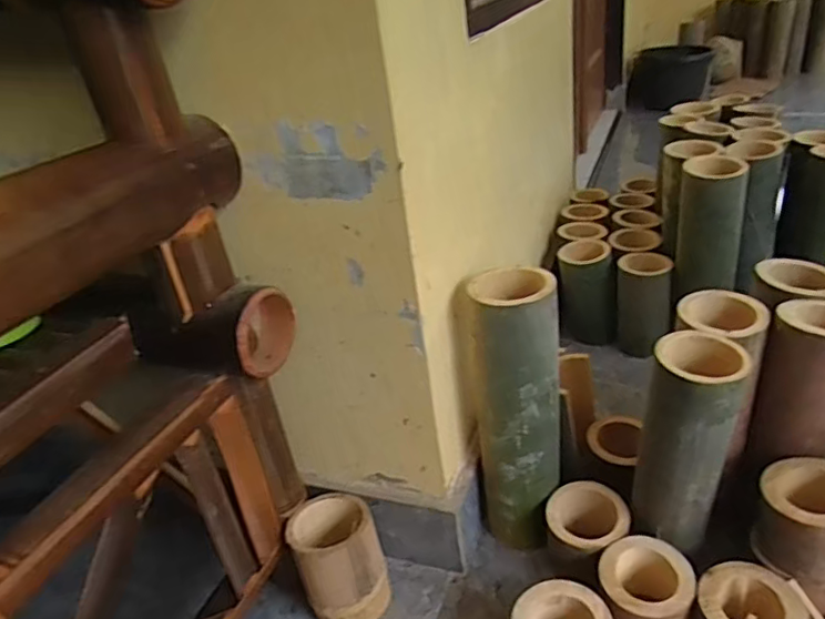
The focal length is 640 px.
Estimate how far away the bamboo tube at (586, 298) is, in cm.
109.4
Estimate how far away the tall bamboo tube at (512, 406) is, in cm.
71.1
